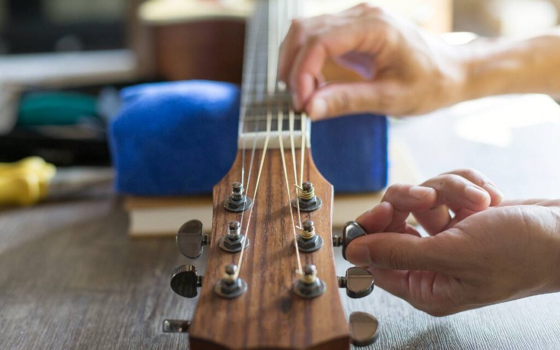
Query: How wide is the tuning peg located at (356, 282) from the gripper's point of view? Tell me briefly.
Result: 2.0 cm, roughly.
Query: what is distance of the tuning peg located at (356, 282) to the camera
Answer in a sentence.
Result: I'd estimate 51.0 cm.
